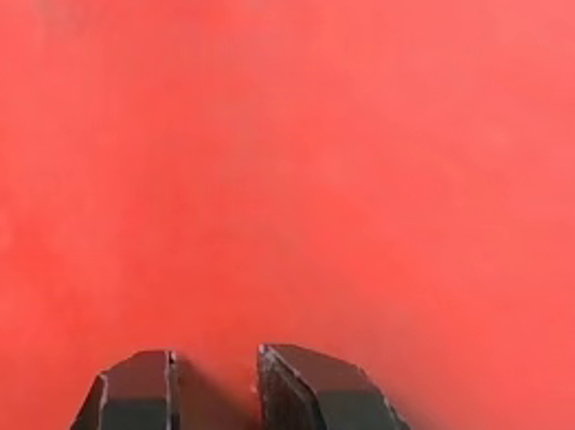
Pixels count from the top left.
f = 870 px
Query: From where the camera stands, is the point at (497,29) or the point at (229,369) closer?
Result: The point at (229,369).
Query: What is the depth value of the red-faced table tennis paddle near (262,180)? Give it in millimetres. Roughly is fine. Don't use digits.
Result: One hundred seventeen millimetres.
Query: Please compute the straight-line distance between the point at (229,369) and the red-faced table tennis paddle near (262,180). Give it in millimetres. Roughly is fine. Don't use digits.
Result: Twenty-seven millimetres.
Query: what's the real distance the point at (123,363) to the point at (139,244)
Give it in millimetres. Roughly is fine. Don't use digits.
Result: Eighteen millimetres.
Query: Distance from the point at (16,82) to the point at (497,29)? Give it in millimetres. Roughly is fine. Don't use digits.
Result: Seventy-one millimetres.
